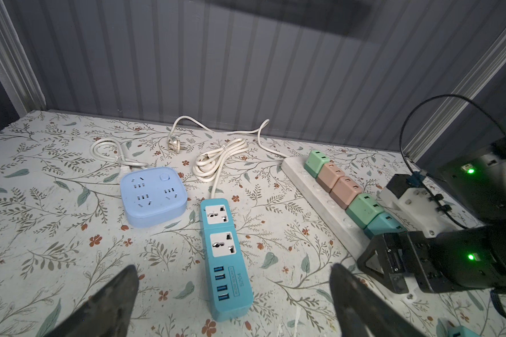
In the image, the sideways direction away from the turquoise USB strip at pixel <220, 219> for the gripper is right.
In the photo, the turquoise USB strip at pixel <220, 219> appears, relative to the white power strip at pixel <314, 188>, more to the left.
